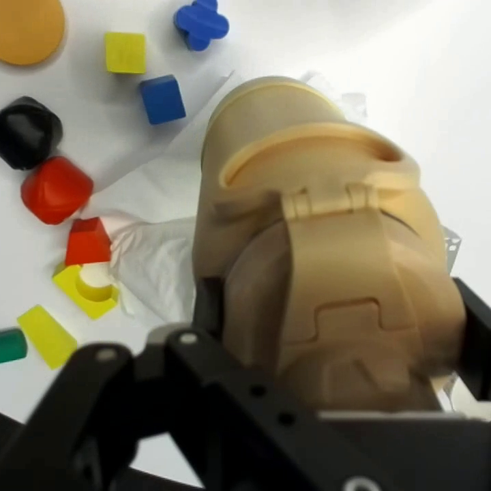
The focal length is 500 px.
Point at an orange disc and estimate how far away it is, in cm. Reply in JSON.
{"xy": [16, 26], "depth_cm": 40.0}
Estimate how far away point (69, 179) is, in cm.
43.8
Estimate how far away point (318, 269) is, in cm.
11.8
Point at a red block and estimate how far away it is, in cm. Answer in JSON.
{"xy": [58, 186], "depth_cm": 43.1}
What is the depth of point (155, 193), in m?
0.453
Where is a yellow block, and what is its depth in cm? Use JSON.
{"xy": [55, 343], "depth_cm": 51.4}
